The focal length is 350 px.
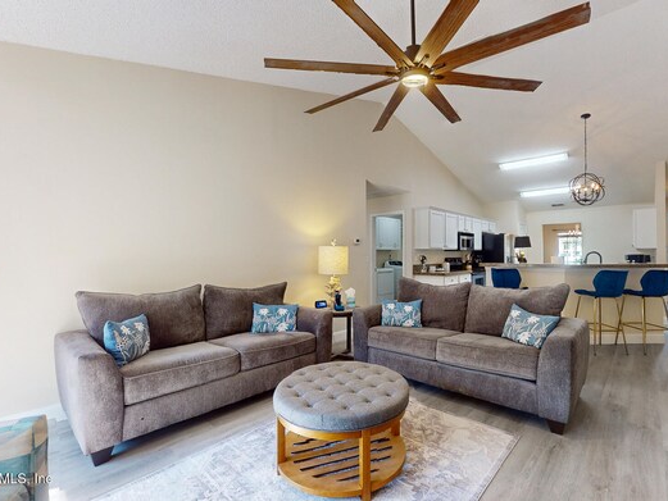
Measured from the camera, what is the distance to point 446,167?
726 cm

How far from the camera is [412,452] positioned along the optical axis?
215cm

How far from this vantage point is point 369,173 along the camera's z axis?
17.6 ft

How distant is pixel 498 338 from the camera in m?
2.96

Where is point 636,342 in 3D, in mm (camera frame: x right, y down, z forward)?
(3995, 1216, 4627)

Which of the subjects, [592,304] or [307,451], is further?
[592,304]

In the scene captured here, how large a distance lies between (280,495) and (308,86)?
410 cm

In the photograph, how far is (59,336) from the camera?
2.59m

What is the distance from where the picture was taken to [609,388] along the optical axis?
3143mm

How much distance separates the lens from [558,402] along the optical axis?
92.4 inches

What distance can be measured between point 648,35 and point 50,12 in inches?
206

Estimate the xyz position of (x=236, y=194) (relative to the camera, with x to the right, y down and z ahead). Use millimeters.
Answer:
(-1064, -618, 3829)

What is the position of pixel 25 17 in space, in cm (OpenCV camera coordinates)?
(-210, -158, 238)

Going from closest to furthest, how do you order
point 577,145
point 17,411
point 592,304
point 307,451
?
point 307,451
point 17,411
point 592,304
point 577,145

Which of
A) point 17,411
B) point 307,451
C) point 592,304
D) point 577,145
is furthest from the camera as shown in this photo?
point 577,145

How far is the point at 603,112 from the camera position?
481cm

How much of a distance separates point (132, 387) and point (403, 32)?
369 cm

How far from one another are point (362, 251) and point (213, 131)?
8.63ft

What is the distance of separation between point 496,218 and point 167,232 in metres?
7.88

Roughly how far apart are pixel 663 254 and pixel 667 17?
391cm

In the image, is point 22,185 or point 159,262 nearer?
point 22,185

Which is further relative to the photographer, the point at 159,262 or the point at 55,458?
the point at 159,262

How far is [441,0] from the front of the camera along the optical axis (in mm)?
2888
